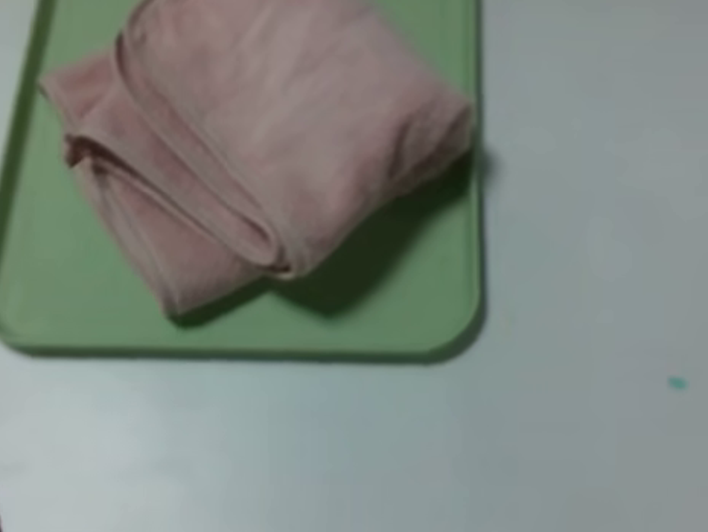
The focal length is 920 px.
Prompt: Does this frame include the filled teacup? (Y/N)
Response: N.

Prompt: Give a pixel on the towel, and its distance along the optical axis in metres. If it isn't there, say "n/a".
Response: x=258, y=112, 0.45 metres

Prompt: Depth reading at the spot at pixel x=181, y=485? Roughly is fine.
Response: Measured from the camera, the spot at pixel x=181, y=485 is 0.44 metres away.

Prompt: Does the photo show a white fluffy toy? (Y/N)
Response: N.

